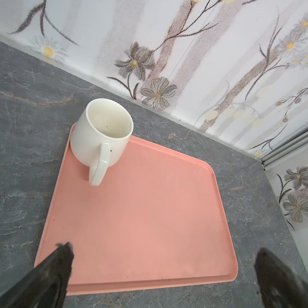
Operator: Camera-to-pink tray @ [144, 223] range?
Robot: 34.0 cm
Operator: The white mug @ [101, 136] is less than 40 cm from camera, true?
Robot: yes
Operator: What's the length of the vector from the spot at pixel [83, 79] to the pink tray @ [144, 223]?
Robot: 35.6 cm
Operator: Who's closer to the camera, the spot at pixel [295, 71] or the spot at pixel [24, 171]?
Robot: the spot at pixel [24, 171]
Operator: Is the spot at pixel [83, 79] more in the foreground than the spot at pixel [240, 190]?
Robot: yes
